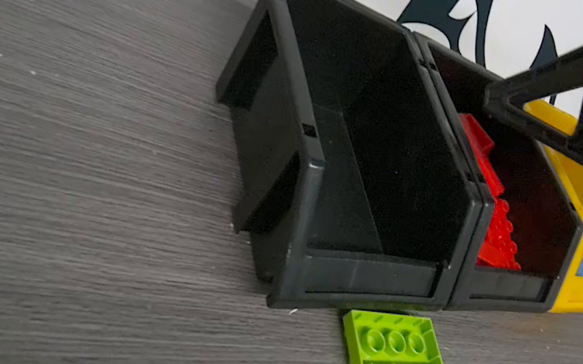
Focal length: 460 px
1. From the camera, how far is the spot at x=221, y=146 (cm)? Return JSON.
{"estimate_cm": 29}
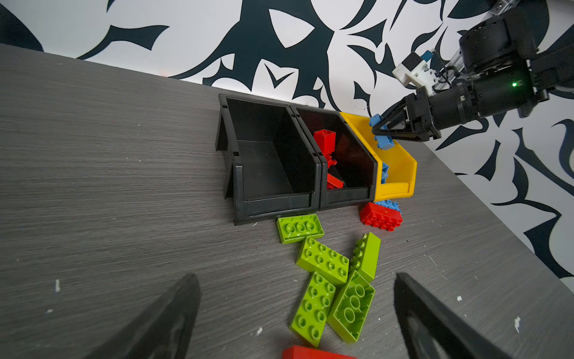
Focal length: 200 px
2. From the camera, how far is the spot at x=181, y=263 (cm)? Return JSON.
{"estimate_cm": 21}
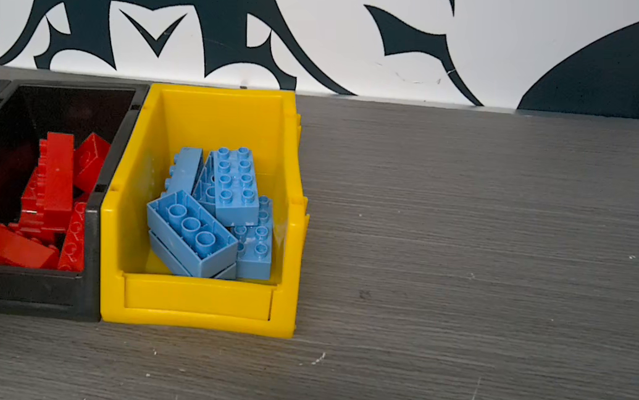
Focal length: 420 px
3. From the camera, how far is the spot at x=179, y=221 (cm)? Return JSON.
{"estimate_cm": 27}
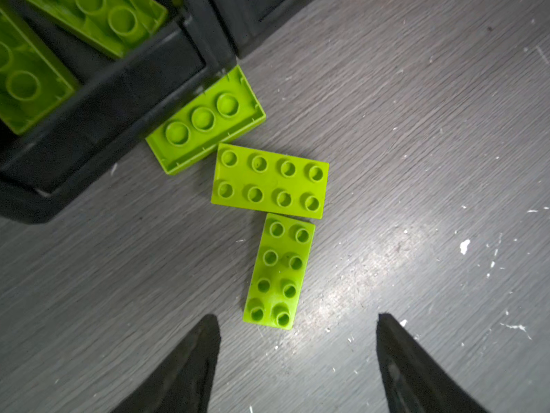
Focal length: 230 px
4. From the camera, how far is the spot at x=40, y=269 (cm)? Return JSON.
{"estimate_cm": 14}
